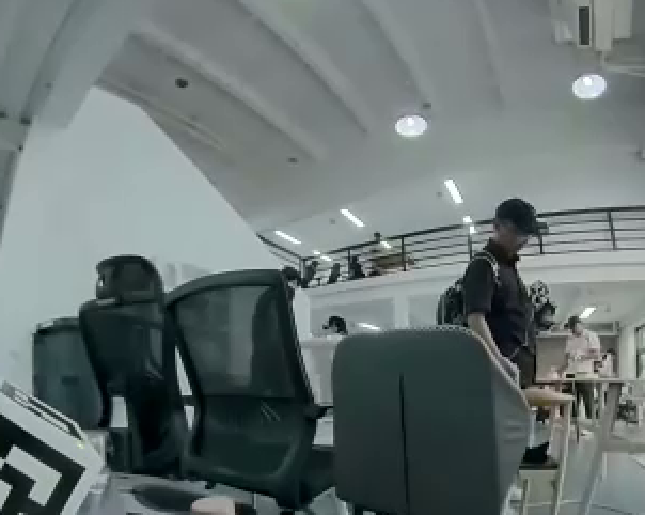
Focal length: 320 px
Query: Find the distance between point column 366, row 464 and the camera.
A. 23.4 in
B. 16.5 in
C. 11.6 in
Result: A. 23.4 in
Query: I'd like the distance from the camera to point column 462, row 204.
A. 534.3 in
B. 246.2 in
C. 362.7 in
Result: B. 246.2 in
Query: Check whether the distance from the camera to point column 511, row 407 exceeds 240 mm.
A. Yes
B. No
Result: A. Yes
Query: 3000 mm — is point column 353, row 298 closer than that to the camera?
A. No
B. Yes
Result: A. No
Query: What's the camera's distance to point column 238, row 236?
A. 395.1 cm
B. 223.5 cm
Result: A. 395.1 cm
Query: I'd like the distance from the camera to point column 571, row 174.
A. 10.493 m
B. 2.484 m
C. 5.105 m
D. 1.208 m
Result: C. 5.105 m
